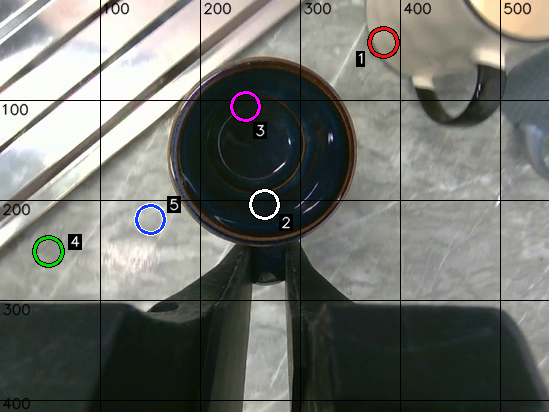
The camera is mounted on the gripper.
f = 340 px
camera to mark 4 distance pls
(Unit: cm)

20.1 centimetres

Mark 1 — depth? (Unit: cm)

20.5 centimetres

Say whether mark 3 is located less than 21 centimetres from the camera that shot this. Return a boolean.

true

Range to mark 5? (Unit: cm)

21.0 centimetres

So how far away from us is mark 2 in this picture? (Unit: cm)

13.5 centimetres

